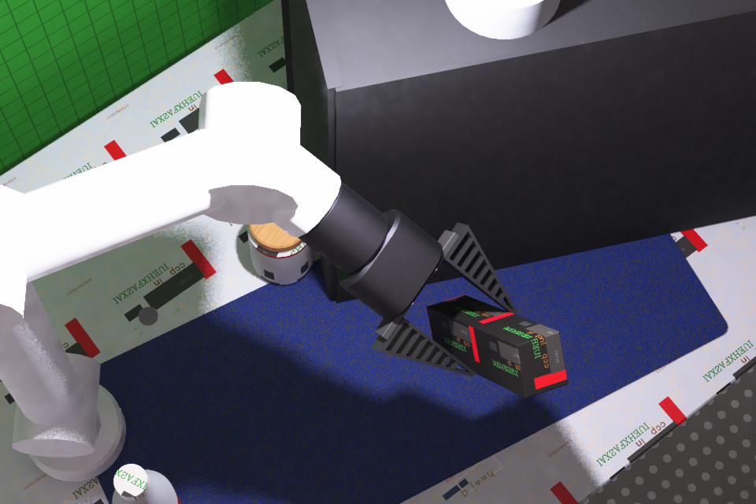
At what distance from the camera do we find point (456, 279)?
1.593 meters

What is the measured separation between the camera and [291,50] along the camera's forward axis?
138.9 cm

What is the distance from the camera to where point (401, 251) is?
1146 mm

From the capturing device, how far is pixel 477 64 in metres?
1.118

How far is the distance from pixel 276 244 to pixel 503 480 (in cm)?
34.8

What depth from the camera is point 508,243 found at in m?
1.526

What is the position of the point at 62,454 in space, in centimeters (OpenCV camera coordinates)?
(-31.4, 20.2, 142.0)

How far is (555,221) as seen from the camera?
4.906ft

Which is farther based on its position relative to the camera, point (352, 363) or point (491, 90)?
point (352, 363)

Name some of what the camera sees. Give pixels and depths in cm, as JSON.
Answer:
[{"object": "box", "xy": [500, 345], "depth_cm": 115.1}]

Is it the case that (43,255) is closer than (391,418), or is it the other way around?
(43,255)

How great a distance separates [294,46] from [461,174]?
19.9 cm

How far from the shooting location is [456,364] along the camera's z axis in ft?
3.934

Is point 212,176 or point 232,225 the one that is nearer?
point 212,176

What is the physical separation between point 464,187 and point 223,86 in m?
0.331

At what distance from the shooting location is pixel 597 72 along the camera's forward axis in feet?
3.873

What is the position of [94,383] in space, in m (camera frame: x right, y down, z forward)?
(-0.280, 0.130, 1.405)

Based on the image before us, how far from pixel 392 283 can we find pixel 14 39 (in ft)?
2.091
